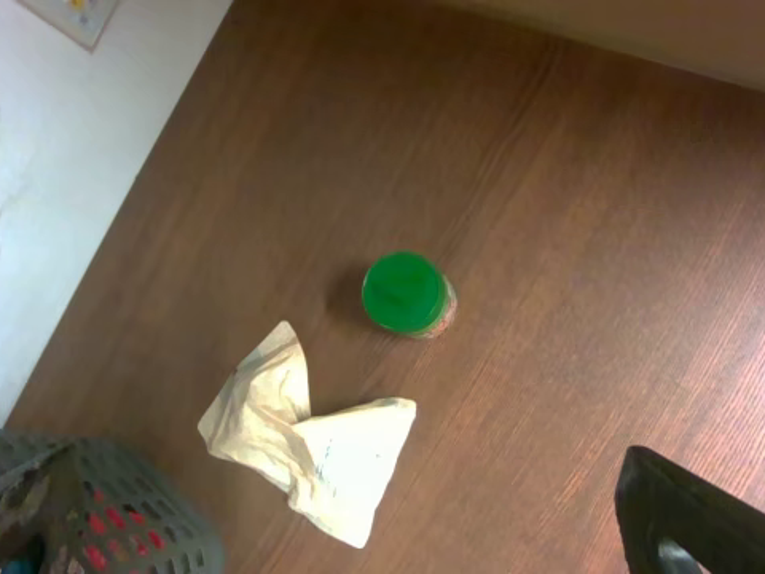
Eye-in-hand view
### Find: distance between gripper tips and the white bag at 324,456. (in mm) Number only.
379

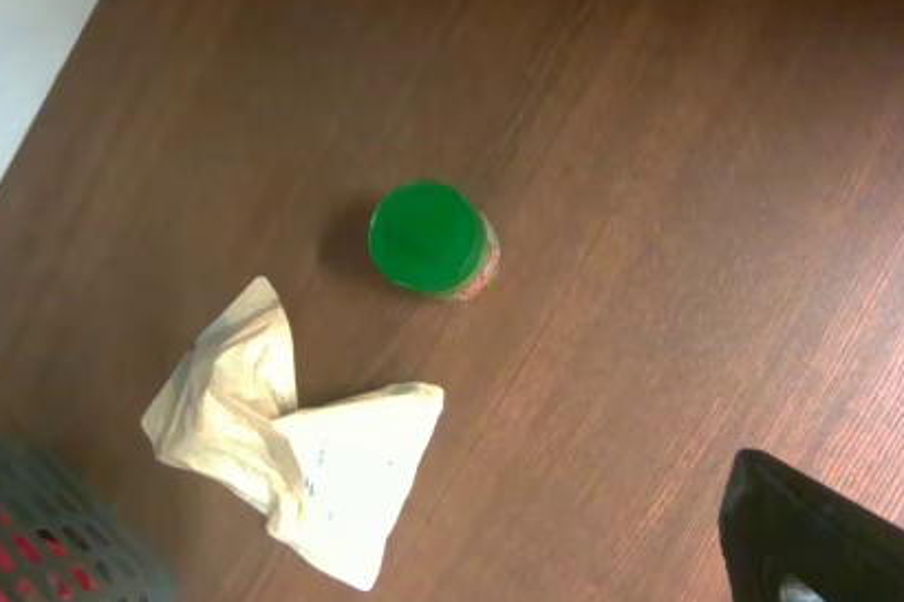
### Find: distance between gripper tips and the white bag at 316,464. (in mm) Number only.
379

